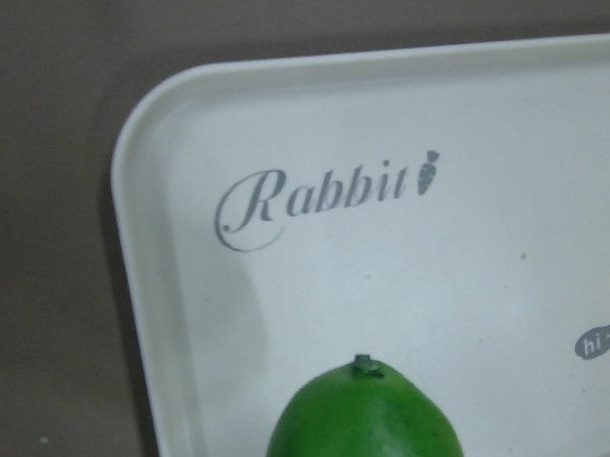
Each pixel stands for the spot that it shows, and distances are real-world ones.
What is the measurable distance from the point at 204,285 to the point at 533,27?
0.536 feet

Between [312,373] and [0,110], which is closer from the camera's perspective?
[0,110]

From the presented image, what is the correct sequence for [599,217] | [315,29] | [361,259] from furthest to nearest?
[599,217] > [361,259] > [315,29]

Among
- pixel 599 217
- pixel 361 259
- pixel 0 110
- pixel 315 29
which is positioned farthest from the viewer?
pixel 599 217

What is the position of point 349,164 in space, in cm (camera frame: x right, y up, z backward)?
(1.6, 2.4, -19.4)

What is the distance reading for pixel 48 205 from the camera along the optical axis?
0.167 m

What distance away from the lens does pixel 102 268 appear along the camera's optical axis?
0.575ft

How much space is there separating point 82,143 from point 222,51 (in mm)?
53

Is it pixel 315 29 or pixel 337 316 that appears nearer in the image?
pixel 315 29

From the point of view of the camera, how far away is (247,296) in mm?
191

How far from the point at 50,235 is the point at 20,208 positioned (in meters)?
0.012

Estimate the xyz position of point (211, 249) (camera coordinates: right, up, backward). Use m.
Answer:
(-0.033, -0.007, -0.184)

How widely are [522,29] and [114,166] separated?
0.533 feet

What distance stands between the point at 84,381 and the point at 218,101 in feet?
0.345

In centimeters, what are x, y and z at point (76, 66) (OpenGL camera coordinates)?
(-6.9, 4.9, -16.2)

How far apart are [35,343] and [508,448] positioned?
21.2 cm

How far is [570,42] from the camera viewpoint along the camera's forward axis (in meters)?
0.199

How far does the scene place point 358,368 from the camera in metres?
0.132

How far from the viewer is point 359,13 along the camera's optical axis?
0.186 metres

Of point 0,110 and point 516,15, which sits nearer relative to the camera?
point 0,110

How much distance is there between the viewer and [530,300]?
0.234 metres

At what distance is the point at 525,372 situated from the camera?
0.242m

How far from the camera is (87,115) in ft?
0.542
